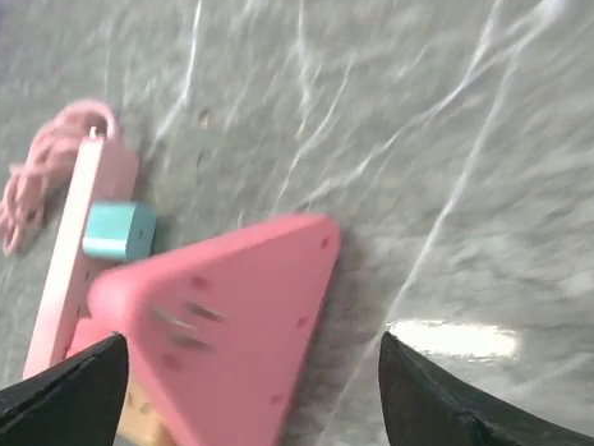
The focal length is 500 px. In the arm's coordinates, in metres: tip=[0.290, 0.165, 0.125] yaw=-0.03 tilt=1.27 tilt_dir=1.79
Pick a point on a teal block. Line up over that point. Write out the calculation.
Teal block: at (120, 229)
Going straight down, the gripper lands at: (415, 386)
Offset right in the picture: about -0.194 m
Offset up in the picture: about 0.119 m
Picture right, in the arm's axes = (cos(yaw), sin(yaw)) = (cos(-0.03), sin(-0.03)) = (1.000, -0.030)
Picture up, in the arm's axes = (-sin(yaw), cos(yaw)) = (0.030, 1.000)
Move = offset right * picture right + offset up * picture up = -0.194 * (1.000, -0.030) + 0.119 * (0.030, 1.000) = (-0.190, 0.125) m
Target = tip + move = (0.290, 0.165) + (-0.190, 0.125) = (0.100, 0.290) m
Length of the move = sqrt((-0.190)^2 + 0.125^2) = 0.227 m
Lined up before the move (within 0.02 m)? 0.227 >= 0.02, so no
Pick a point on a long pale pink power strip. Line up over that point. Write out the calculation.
Long pale pink power strip: at (106, 169)
Going straight down, the gripper lands at: (415, 386)
Offset right in the picture: about -0.217 m
Offset up in the picture: about 0.176 m
Picture right, in the arm's axes = (cos(yaw), sin(yaw)) = (cos(-0.03), sin(-0.03)) = (1.000, -0.030)
Picture up, in the arm's axes = (-sin(yaw), cos(yaw)) = (0.030, 1.000)
Move = offset right * picture right + offset up * picture up = -0.217 * (1.000, -0.030) + 0.176 * (0.030, 1.000) = (-0.212, 0.183) m
Target = tip + move = (0.290, 0.165) + (-0.212, 0.183) = (0.078, 0.348) m
Length of the move = sqrt((-0.212)^2 + 0.183^2) = 0.280 m
Lined up before the move (within 0.02 m)? 0.280 >= 0.02, so no
